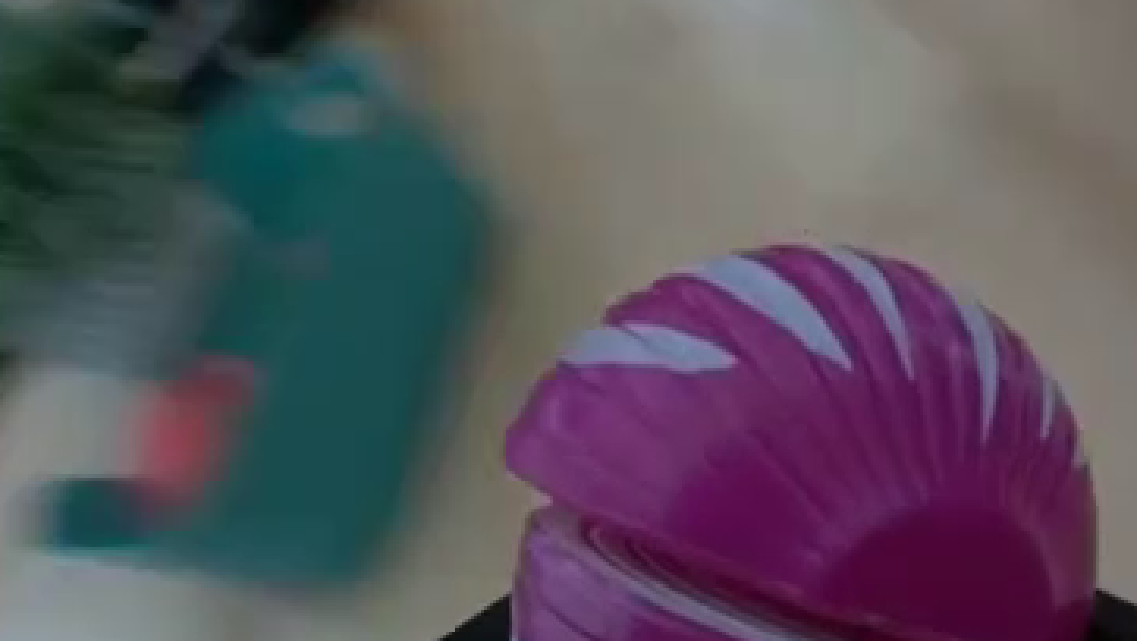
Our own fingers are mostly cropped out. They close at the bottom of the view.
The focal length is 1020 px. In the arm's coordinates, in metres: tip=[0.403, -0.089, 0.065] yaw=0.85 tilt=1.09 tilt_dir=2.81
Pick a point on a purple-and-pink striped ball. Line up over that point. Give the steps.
Purple-and-pink striped ball: pixel (799, 576)
Spot straight below the gripper: (808, 631)
Error right in the picture ≈ 0.019 m
Error up in the picture ≈ -0.014 m, after correcting for the viewing angle (in raw pixels, the point is above the landing spot)
Picture right, in the arm's axes = (cos(yaw), sin(yaw)) = (cos(0.85), sin(0.85)) = (0.660, 0.751)
Picture up, in the arm's axes = (-sin(yaw), cos(yaw)) = (-0.751, 0.660)
Move = error right × picture right + error up × picture up = 0.019 × (0.660, 0.751) + (-0.014) × (-0.751, 0.660) = (0.023, 0.005) m
Target = tip + move = (0.403, -0.089) + (0.023, 0.005) = (0.426, -0.084) m
Distance to move = √(0.023² + 0.005²) = 0.024 m
Lined up to begin with (within 0.02 m)? 0.024 ≥ 0.02, so no
